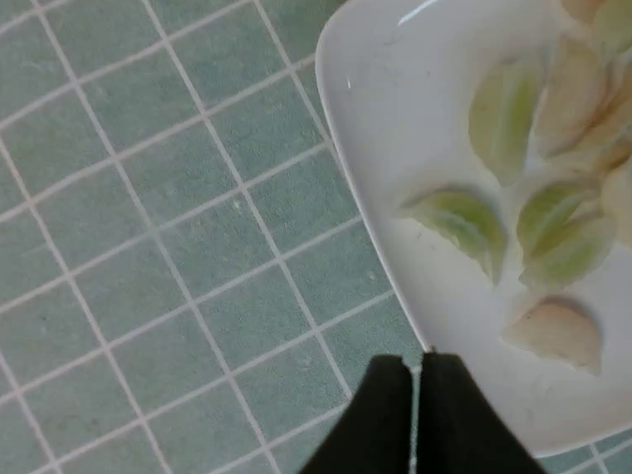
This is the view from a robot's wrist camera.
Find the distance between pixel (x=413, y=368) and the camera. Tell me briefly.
34cm from the camera.
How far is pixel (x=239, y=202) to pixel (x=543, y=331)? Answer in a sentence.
They're about 16cm apart.
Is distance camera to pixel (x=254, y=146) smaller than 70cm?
yep
